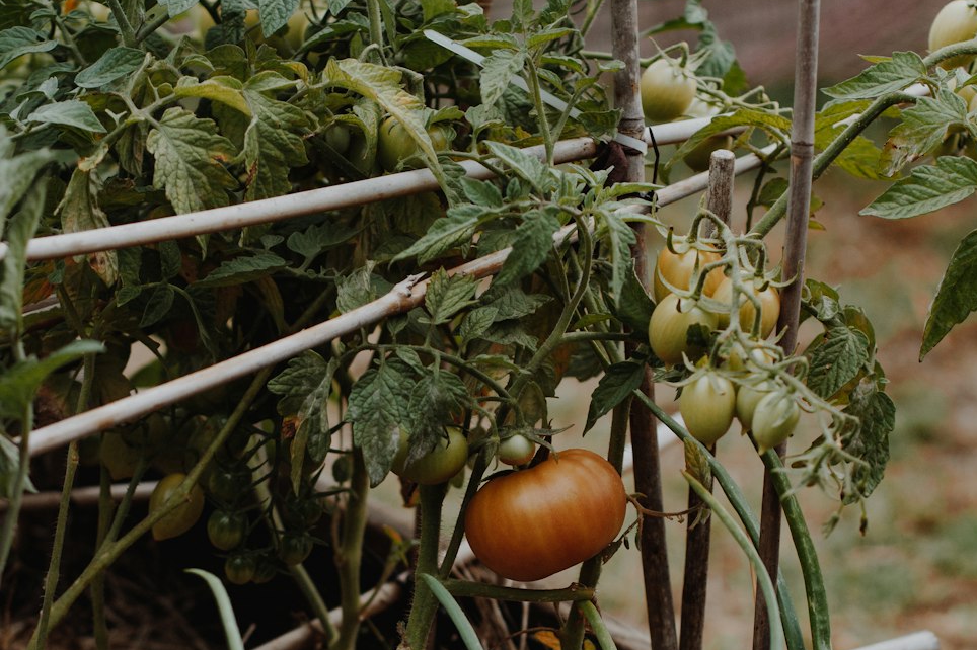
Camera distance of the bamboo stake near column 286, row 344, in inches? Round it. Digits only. 39
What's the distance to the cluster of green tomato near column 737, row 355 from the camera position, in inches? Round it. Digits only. 39
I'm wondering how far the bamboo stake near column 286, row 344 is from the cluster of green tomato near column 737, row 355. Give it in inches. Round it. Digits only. 9
